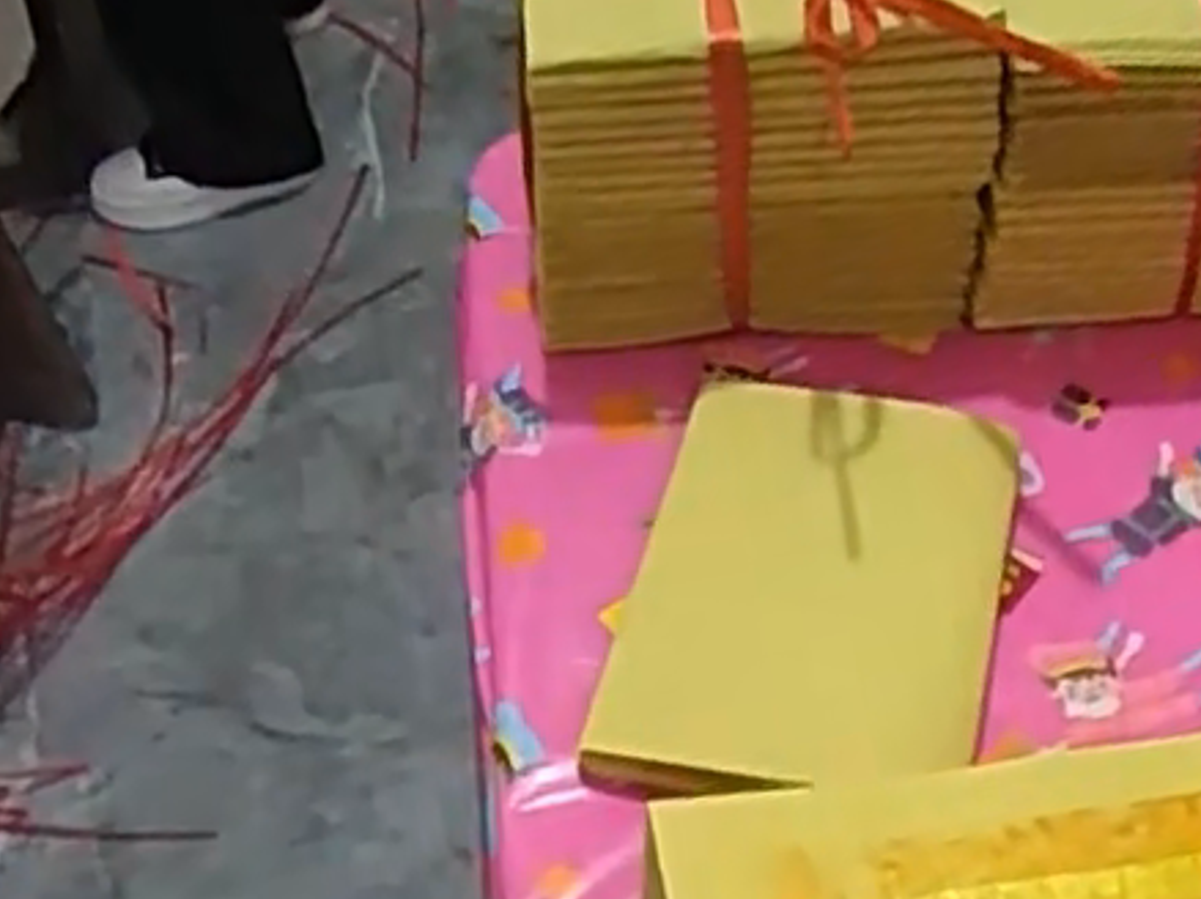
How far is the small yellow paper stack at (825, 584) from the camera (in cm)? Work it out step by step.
Endpoints: (622, 601), (1001, 601)
Physical size ≈ 12.4 cm
Size in pixels = 1001 − 622 = 379 px
Focal length ≈ 1780 px
Depth = focal length × physical size ÷ size in pixels = 1780 × 12.4 ÷ 379 = 58.2 cm
